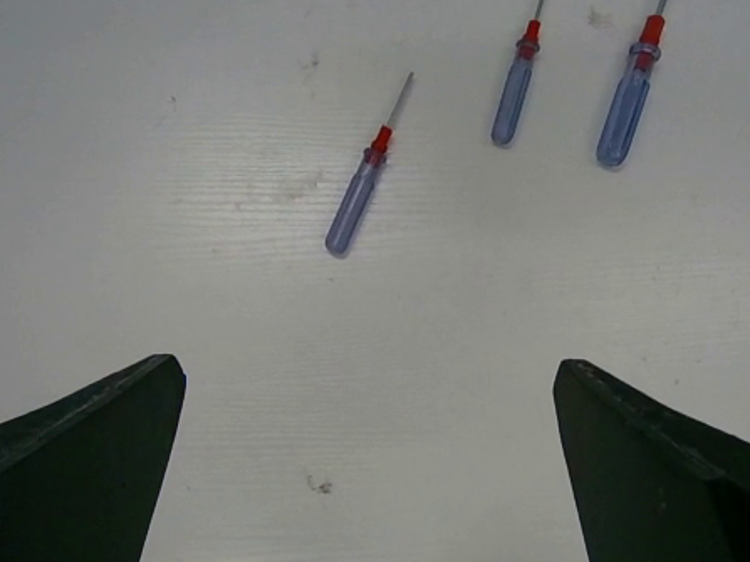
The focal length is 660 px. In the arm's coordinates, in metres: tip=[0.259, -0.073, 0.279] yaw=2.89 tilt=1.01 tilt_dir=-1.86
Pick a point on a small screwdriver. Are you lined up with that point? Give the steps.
Small screwdriver: at (343, 228)
Where the gripper would land, going straight down: (363, 377)
Error right in the picture ≈ -0.013 m
Error up in the picture ≈ 0.092 m
Picture right, in the arm's axes = (cos(yaw), sin(yaw)) = (cos(2.89), sin(2.89)) = (-0.969, 0.249)
Picture up, in the arm's axes = (-sin(yaw), cos(yaw)) = (-0.249, -0.969)
Move = error right × picture right + error up × picture up = -0.013 × (-0.969, 0.249) + 0.092 × (-0.249, -0.969) = (-0.010, -0.092) m
Goal = tip + move = (0.259, -0.073) + (-0.010, -0.092) = (0.249, -0.165) m
Length of the move = √((-0.010)² + (-0.092)²) = 0.093 m
Lined up (within 0.02 m)? 0.093 ≥ 0.02, so no
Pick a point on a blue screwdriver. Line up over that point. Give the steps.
Blue screwdriver: at (635, 86)
Where the gripper would land, going straight down: (363, 377)
Error right in the picture ≈ 0.172 m
Error up in the picture ≈ 0.185 m
Picture right, in the arm's axes = (cos(yaw), sin(yaw)) = (cos(2.89), sin(2.89)) = (-0.969, 0.249)
Picture up, in the arm's axes = (-sin(yaw), cos(yaw)) = (-0.249, -0.969)
Move = error right × picture right + error up × picture up = 0.172 × (-0.969, 0.249) + 0.185 × (-0.249, -0.969) = (-0.213, -0.136) m
Goal = tip + move = (0.259, -0.073) + (-0.213, -0.136) = (0.046, -0.209) m
Length of the move = √((-0.213)² + (-0.136)²) = 0.253 m
Lined up to begin with (within 0.02 m)? 0.253 ≥ 0.02, so no
